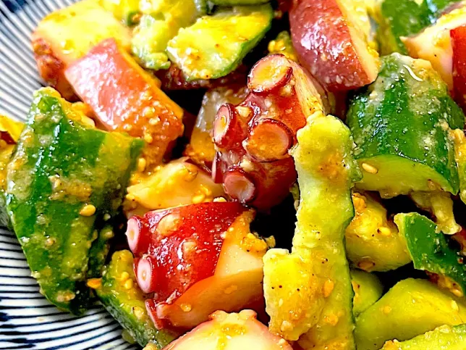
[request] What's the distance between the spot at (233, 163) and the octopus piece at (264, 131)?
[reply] 0.4 inches
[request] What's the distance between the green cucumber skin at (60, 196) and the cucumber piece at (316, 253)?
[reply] 2.1 inches
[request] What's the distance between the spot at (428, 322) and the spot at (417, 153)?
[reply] 1.3 inches
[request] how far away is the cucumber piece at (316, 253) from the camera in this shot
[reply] 7.7 inches
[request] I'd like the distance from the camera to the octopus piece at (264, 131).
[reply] 8.0 inches
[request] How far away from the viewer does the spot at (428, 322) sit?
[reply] 8.0 inches
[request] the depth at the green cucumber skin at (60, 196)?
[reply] 8.3 inches
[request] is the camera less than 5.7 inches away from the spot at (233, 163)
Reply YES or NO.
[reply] NO
